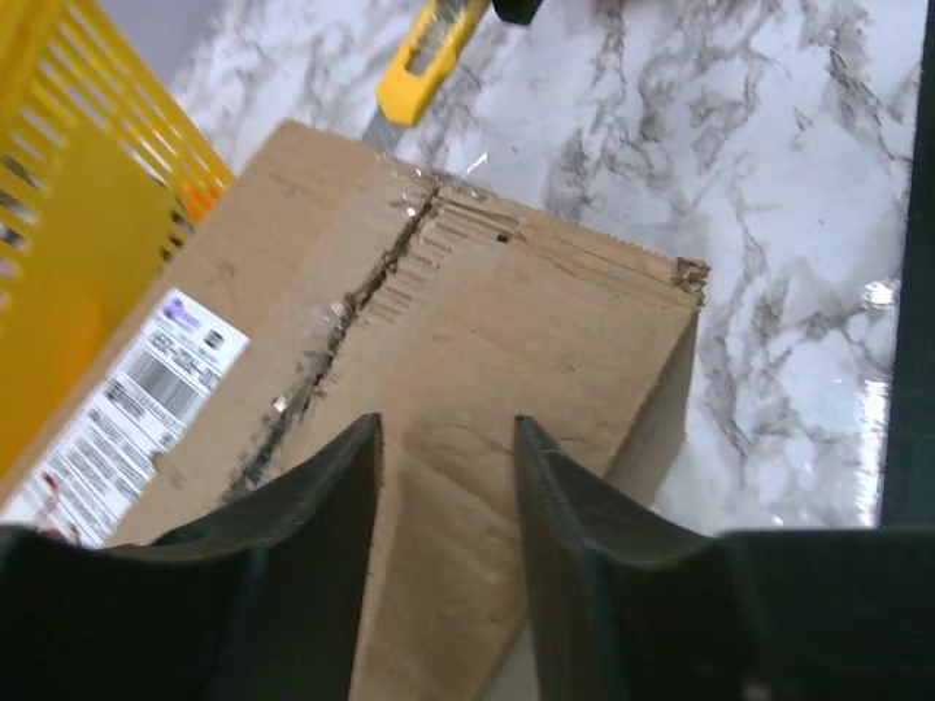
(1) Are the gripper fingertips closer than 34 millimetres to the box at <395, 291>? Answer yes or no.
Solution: no
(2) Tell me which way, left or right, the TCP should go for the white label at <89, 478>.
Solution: left
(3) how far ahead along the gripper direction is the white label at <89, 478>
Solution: approx. 0.012 metres
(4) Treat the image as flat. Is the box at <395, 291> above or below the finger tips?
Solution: above
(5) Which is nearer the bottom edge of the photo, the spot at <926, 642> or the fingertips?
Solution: the spot at <926, 642>
